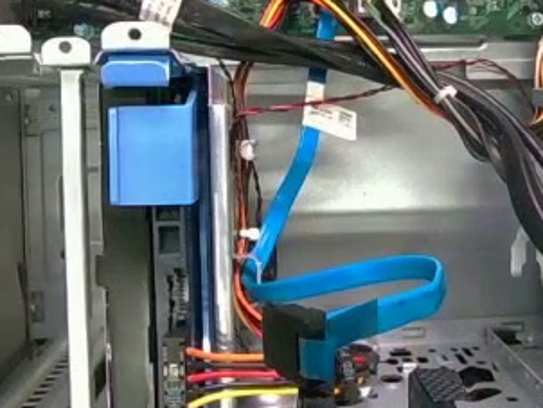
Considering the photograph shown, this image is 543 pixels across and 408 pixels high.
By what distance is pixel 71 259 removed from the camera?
0.647 ft

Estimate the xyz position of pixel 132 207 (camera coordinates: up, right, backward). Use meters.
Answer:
(-0.001, -0.037, -0.197)

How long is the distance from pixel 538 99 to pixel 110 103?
0.660ft

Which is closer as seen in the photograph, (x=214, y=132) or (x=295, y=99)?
(x=214, y=132)

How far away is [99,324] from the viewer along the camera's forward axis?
0.205 m

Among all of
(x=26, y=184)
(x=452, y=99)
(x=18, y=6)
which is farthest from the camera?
(x=26, y=184)

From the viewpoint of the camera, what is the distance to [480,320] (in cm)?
36.0

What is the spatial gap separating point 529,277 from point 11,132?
10.17 inches

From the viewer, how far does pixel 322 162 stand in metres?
0.352

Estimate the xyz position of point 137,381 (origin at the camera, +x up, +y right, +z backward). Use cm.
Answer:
(-4.8, -3.6, -20.3)

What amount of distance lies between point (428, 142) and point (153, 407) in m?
0.203

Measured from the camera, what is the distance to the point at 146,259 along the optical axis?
7.86 inches

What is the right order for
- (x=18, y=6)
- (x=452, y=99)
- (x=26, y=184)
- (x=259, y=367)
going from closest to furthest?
1. (x=259, y=367)
2. (x=452, y=99)
3. (x=18, y=6)
4. (x=26, y=184)

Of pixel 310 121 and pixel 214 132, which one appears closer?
pixel 214 132

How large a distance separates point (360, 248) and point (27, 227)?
159 mm

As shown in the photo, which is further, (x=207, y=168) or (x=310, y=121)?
(x=310, y=121)

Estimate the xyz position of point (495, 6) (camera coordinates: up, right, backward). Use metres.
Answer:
(0.094, 0.106, -0.324)

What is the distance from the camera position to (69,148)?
0.635 feet

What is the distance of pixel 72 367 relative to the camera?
0.660ft

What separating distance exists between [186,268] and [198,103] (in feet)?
0.151

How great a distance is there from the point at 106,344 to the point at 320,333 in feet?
0.266

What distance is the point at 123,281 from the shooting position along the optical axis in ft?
0.657

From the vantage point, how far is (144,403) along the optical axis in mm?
204
